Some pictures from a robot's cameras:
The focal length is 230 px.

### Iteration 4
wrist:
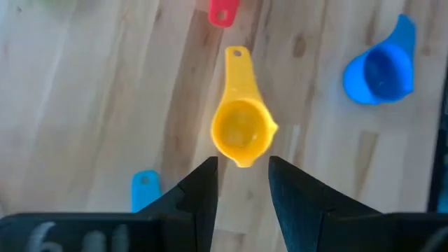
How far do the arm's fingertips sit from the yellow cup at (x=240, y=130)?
roughly 0.186 meters


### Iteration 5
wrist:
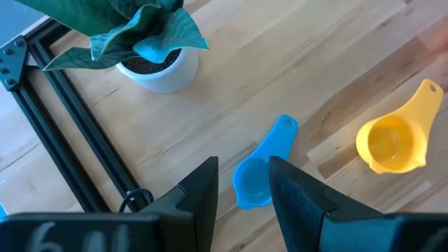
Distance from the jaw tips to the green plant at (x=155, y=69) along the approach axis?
roughly 0.179 meters

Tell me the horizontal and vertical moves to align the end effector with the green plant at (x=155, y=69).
0.094 meters left; 0.029 meters up

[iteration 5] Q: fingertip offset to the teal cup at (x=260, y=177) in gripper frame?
0.036 meters right; 0.107 meters down; 0.162 meters forward


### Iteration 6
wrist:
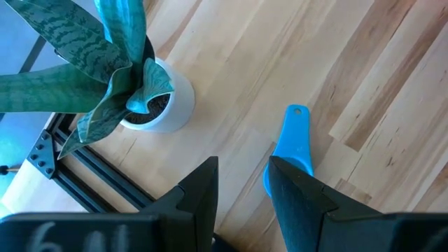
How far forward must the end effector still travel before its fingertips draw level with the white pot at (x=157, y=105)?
roughly 0.185 meters


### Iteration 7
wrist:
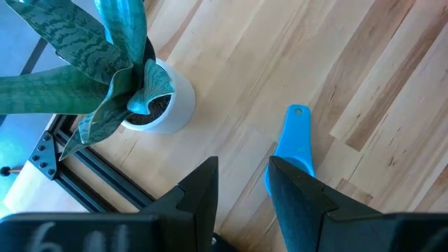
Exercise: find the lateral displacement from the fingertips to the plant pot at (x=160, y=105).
0.093 meters left


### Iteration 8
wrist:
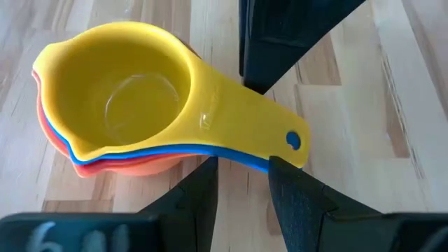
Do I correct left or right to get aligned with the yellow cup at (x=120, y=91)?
left

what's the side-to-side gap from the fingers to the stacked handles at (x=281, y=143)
0.018 meters right


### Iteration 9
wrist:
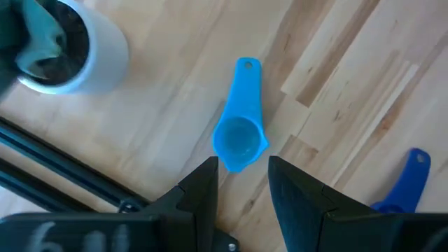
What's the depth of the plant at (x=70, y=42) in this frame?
roughly 0.220 meters

